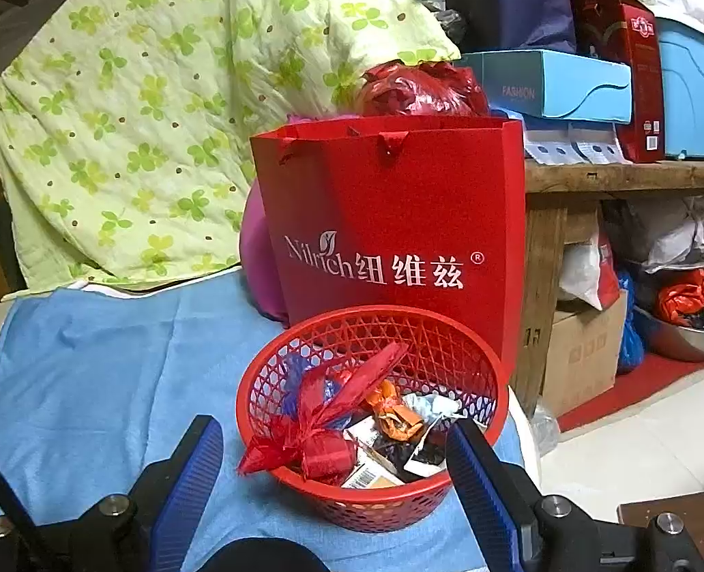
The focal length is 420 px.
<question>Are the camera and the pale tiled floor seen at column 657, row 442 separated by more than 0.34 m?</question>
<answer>Yes.</answer>
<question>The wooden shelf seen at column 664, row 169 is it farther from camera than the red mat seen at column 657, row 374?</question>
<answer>No.</answer>
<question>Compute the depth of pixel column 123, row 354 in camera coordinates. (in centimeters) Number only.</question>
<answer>69.4</answer>
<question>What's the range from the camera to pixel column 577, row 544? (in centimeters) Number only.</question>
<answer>6.4</answer>
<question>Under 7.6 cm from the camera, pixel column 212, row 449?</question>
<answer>No.</answer>
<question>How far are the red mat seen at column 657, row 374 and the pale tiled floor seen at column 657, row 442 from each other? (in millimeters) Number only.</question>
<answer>266</answer>
